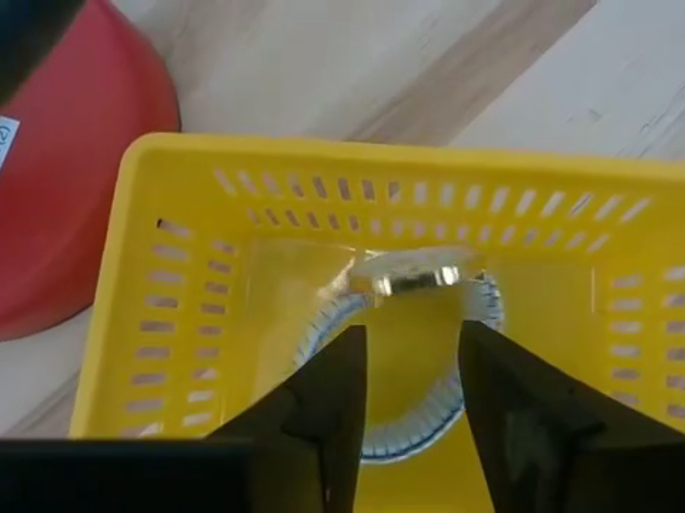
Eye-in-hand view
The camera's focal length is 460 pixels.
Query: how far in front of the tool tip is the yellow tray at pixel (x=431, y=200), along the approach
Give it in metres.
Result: 0.026 m
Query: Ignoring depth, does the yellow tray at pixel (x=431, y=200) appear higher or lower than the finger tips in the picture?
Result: higher
